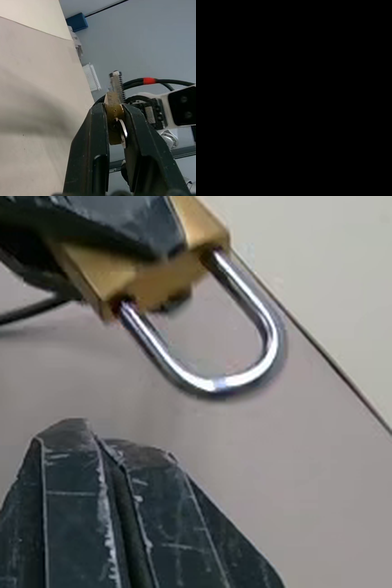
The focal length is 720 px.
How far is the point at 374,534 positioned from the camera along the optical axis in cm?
27.0

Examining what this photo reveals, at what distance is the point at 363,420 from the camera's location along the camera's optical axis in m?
0.309

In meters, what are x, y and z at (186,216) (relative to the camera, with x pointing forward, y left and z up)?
(0.107, 0.002, 0.025)

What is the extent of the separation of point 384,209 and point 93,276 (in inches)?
13.97

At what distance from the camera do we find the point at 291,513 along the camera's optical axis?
0.268m

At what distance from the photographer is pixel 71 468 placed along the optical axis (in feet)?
0.262

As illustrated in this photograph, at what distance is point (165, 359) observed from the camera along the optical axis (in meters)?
0.111

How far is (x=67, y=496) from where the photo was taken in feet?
0.243

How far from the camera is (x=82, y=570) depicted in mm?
65

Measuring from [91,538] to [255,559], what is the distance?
1.6cm

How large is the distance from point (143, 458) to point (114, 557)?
2.0 centimetres

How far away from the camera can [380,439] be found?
304 millimetres

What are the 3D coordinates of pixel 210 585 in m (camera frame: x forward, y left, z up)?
(0.067, -0.001, -0.018)

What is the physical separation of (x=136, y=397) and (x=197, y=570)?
222 millimetres

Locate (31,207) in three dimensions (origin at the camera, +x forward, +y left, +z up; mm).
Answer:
(106, 25, 28)

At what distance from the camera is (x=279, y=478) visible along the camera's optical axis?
27.8 centimetres
